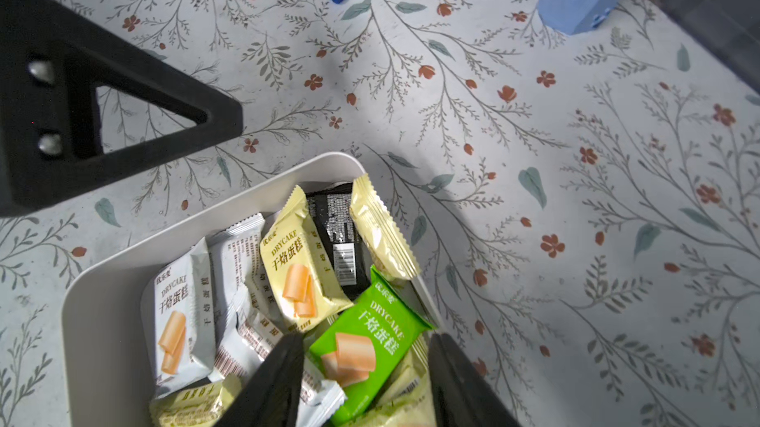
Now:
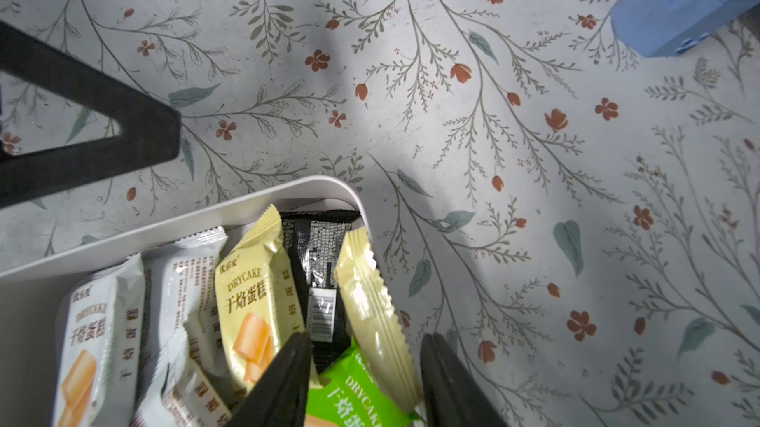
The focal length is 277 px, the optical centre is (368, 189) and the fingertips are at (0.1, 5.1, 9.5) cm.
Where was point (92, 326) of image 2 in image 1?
[177, 293]
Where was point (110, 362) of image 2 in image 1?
[196, 311]
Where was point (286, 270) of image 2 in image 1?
[313, 231]
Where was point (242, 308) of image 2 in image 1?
[285, 263]
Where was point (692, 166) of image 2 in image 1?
[621, 110]
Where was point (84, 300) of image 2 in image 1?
[166, 280]
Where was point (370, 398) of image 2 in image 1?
[391, 315]
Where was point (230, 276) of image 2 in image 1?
[272, 244]
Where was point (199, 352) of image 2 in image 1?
[257, 303]
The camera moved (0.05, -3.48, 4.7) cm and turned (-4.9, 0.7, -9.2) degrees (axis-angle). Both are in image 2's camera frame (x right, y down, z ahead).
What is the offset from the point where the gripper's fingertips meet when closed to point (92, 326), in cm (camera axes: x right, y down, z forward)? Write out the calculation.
Same point in image 1: (177, 293)
Lens distortion: small
Corrected for the turn = (177, 293) rotated by (4.9, -0.7, 9.2) degrees = (164, 236)
Parallax in y = 236 − 326 = -90 px
Pixels from centre = 236 − 189 = 47 px
Depth = (focal length × move down − pixels from centre × move ahead) ÷ parallax = (277 × (-3.48) − 47 × 4.7) ÷ (-90) = (-963.96 − 220.9) ÷ (-90) = -1184.86 ÷ (-90) = 13.2 cm
Right of the camera ≈ -13.2 cm
Down from the camera ≈ 6.1 cm
From the fingertips = (right, down, depth) − fingertips = (-13.2, 6.1, 13.2) − (0.1, 5.1, 9.5) = (-13.3, 1.0, 3.7) cm
Between the fingers? no
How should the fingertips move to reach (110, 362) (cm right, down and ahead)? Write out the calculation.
Same point in image 1: (196, 311)
Lens distortion: small
Corrected for the turn = (196, 311) rotated by (4.9, -0.7, 9.2) degrees = (181, 256)
Parallax in y = 256 − 362 = -106 px
Pixels from centre = 256 − 189 = 67 px
Depth = (focal length × move down − pixels from centre × move ahead) ÷ parallax = (277 × (-3.48) − 67 × 4.7) ÷ (-106) = (-963.96 − 314.9) ÷ (-106) = -1278.86 ÷ (-106) = 12.1 cm
Right of the camera ≈ -11.3 cm
Down from the camera ≈ 7.1 cm
From the fingertips = (right, down, depth) − fingertips = (-11.3, 7.1, 12.1) − (0.1, 5.1, 9.5) = (-11.4, 2.0, 2.6) cm
Between the fingers? no
